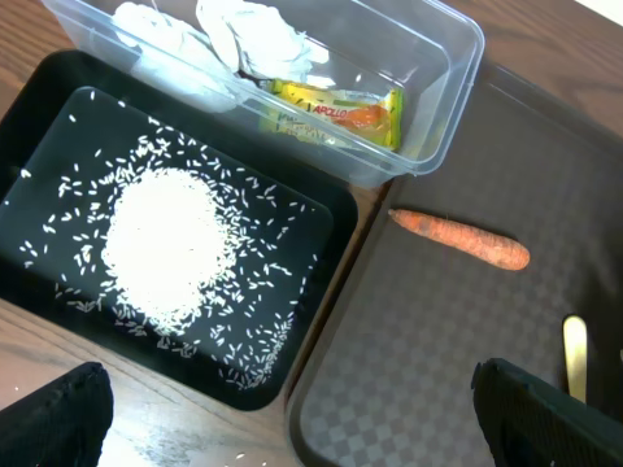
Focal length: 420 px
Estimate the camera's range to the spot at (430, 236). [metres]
0.389 m from the camera.
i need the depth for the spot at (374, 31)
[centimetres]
Roughly 35.6 cm from the viewpoint.
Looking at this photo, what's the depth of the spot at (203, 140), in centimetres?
35.7 cm.
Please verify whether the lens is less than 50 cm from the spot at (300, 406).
yes
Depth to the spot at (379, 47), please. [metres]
0.370 m from the camera.
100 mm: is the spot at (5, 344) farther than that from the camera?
yes
